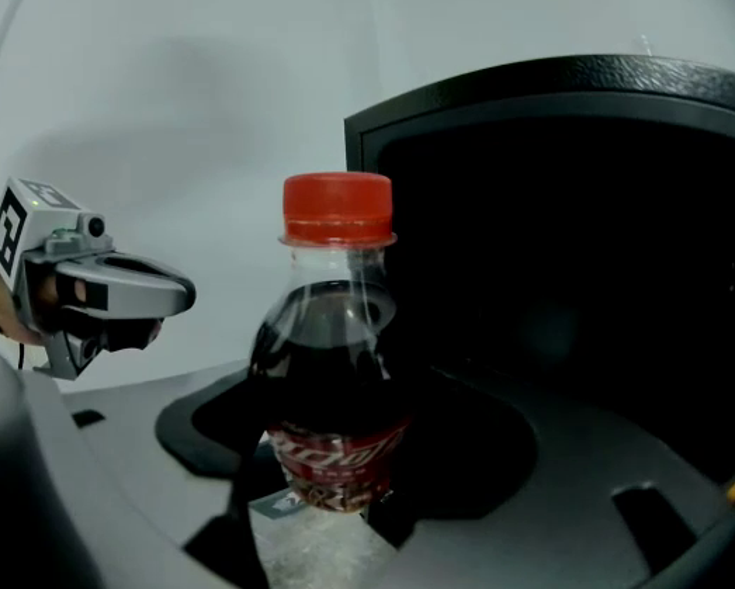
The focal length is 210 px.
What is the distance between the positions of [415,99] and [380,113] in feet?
0.097

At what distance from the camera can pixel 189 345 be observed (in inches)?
14.21

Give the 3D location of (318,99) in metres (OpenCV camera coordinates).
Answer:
(-0.114, -0.487, 0.390)

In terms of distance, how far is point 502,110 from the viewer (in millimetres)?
76

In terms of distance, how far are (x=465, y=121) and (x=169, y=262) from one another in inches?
18.81

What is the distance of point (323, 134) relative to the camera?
17.16 inches

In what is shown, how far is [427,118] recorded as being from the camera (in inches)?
4.05

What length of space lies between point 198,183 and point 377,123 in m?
0.377

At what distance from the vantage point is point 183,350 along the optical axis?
1.162ft

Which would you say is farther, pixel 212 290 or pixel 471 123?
pixel 212 290

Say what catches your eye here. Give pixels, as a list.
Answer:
- open black fridge (555, 83)

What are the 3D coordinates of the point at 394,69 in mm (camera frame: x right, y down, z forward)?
(85, -553, 358)

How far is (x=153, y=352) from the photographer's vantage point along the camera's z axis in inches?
12.17

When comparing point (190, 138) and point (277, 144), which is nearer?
point (190, 138)

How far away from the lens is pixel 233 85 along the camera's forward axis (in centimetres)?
25.6

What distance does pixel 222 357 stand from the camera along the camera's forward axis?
41.9 cm

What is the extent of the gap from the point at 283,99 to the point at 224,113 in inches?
5.71

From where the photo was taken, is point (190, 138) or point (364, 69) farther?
point (364, 69)
